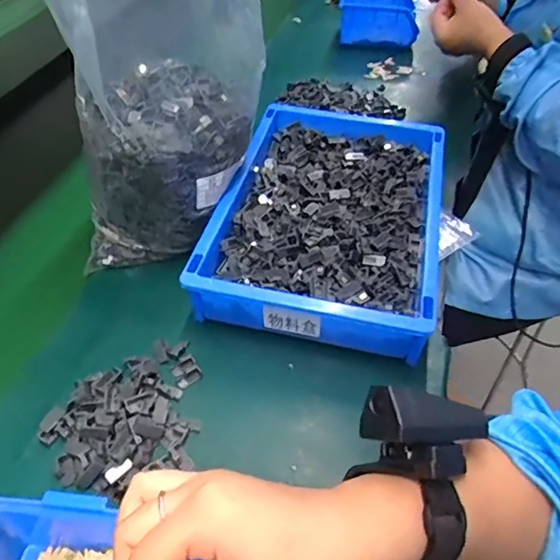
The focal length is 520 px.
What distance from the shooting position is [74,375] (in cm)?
45.8

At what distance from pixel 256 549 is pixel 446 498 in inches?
4.12

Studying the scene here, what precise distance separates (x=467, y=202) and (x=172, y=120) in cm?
50.1

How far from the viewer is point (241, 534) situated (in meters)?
0.223

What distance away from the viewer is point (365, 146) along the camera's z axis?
0.607 metres

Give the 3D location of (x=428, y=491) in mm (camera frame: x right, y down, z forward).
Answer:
(76, 107, 263)

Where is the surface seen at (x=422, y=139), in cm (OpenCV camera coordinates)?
(16.5, -16.2, 59.8)

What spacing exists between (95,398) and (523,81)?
0.583 meters

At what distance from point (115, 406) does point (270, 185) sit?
0.282m

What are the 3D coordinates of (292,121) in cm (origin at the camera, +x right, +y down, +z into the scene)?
(1.5, -18.9, 62.1)

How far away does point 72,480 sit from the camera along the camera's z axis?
1.237ft

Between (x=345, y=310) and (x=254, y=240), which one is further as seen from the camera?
(x=254, y=240)

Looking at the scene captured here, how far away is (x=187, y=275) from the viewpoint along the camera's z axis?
43.2 cm

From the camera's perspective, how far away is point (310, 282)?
1.519ft

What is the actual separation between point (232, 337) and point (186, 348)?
0.042 metres

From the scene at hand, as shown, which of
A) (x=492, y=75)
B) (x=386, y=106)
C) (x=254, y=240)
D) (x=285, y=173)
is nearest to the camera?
(x=254, y=240)

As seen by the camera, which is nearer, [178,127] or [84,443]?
[84,443]

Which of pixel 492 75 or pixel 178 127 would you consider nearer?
pixel 178 127

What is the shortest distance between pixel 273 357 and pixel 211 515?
239mm

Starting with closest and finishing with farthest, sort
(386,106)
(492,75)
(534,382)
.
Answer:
(492,75) < (386,106) < (534,382)

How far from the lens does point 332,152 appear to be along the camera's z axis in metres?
0.601

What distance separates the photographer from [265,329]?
0.462m

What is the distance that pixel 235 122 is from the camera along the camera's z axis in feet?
1.537
